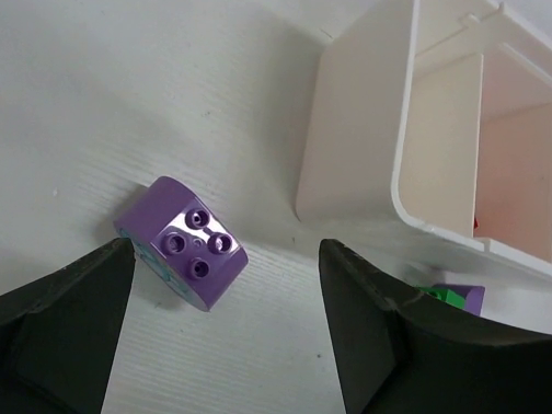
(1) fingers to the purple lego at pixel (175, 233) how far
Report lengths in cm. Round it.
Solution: 4 cm
